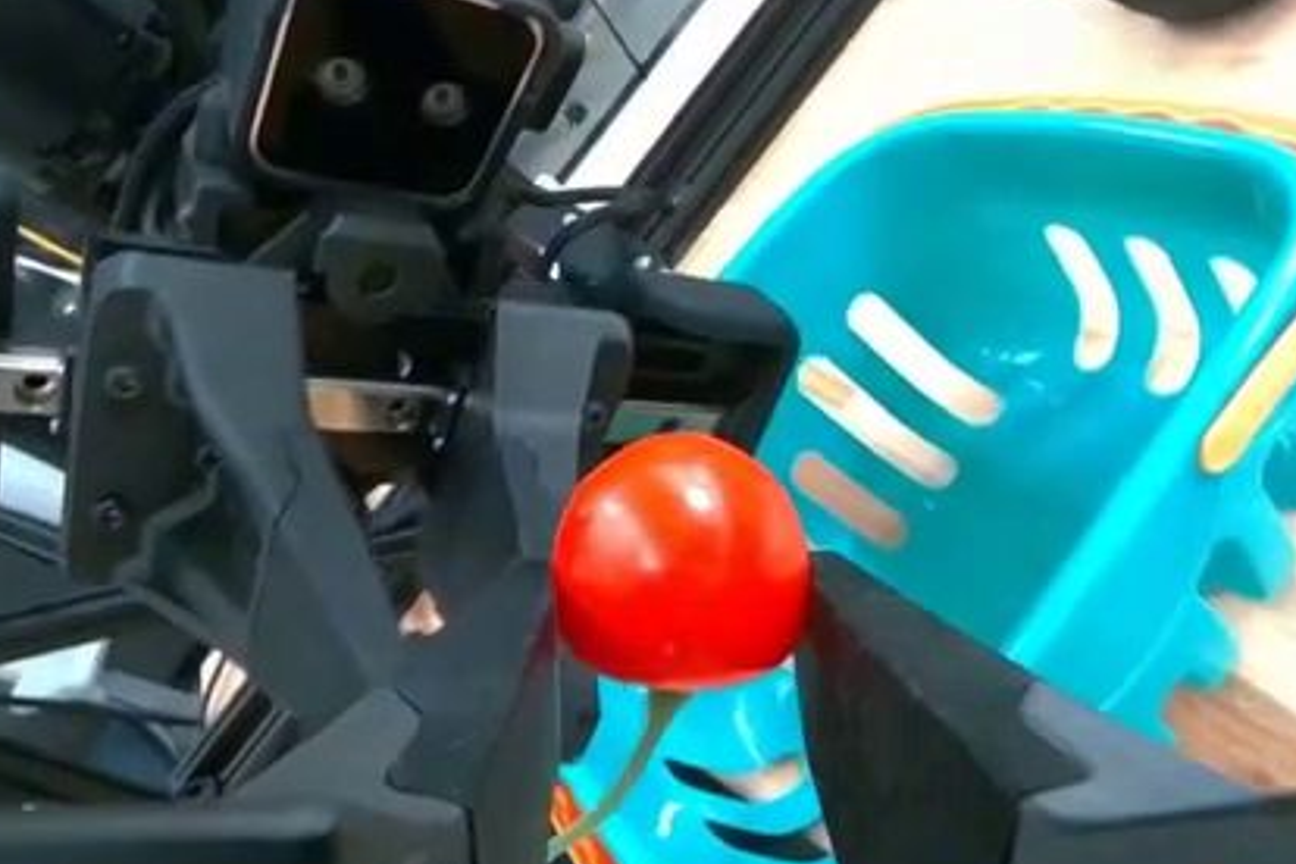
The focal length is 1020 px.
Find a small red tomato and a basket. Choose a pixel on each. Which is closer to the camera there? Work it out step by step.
Small red tomato: pixel (680, 549), depth: about 9.3 cm
Basket: pixel (1069, 277), depth: about 31.4 cm
Depths: 9.3 < 31.4
Closer: small red tomato
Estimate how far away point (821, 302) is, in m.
0.329
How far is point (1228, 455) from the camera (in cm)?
18.4
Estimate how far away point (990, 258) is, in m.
0.321
